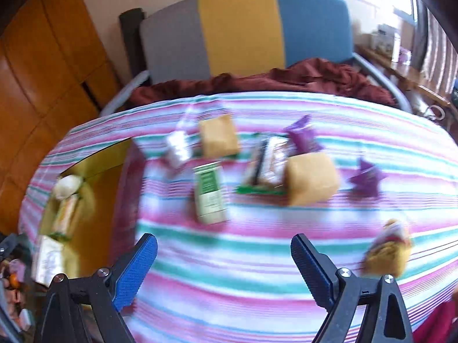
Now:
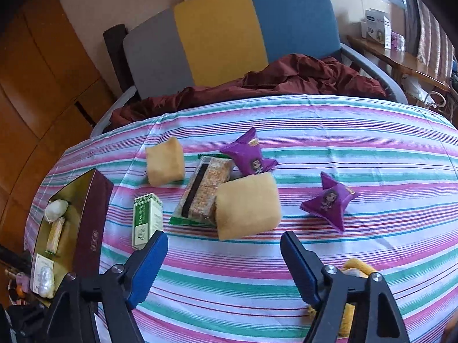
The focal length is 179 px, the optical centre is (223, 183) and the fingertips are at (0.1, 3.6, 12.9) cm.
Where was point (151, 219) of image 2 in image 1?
[220, 187]
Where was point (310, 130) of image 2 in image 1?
[341, 125]
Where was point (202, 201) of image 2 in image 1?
[270, 172]
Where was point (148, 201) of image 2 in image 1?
[215, 169]
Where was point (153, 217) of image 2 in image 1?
[222, 185]
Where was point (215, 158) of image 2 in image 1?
[275, 137]
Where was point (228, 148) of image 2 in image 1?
[288, 128]
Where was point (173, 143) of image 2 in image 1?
[227, 120]
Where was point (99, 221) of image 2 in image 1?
[136, 194]
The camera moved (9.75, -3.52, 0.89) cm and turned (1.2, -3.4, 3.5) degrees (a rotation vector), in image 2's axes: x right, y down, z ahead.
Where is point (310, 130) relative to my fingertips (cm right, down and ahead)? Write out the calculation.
Match in image 1: (341, 125)
Lens distortion: too large to triangulate
Estimated depth: about 25.5 cm
Right of the camera: about 14.0 cm
Down from the camera: about -8.6 cm
From the fingertips = (right, down, depth) - fingertips = (14.0, -8.6, 25.5) - (0.1, 3.6, 12.9) = (13.9, -12.2, 12.6) cm
Between the fingers? no
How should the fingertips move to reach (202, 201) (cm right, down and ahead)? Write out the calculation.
Match in image 1: (270, 172)
Lens distortion: small
With the camera's turn undone = (270, 172) rotated by (-1.2, 3.4, -3.5) degrees = (281, 172)
Disparity in x = 281 - 202 = 79 px
Pixels from centre = 281 - 223 = 58 px
Depth = (focal length * move right - pixels from centre * move ahead) / disparity = (179 * 9.75 - 58 * 0.89) / 79 = (1745.25 - 51.62) / 79 = 1693.63 / 79 = 21.4 cm
Right of the camera = (x - centre x) * depth / focal length = (202 - 223) * 21.4 / 179 = -2.5 cm
Down from the camera = (y - centre y) * depth / focal length = (201 - 183) * 21.4 / 179 = 2.2 cm
From the fingertips = (right, down, depth) - fingertips = (-2.5, 2.2, 21.4) - (0.1, 3.6, 12.9) = (-2.6, -1.4, 8.5) cm
Between the fingers? no
